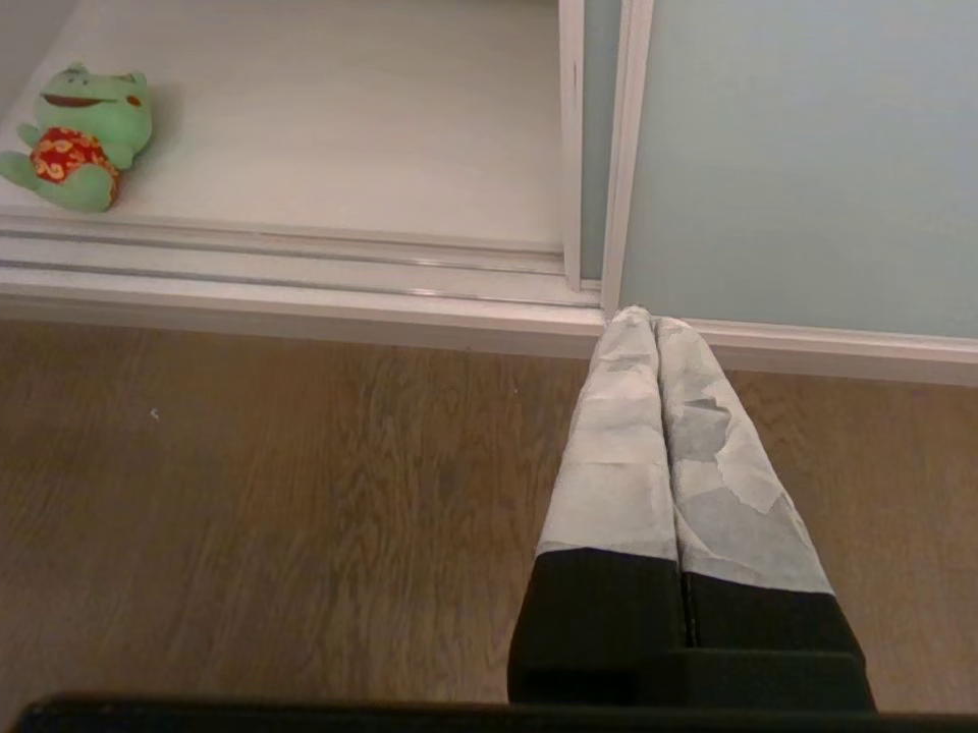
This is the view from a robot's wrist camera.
The longest measurement of the green frog plush at pixel (86,141) is around 16.5cm.
The green frog plush at pixel (86,141) appears at a camera distance of 73.8cm.
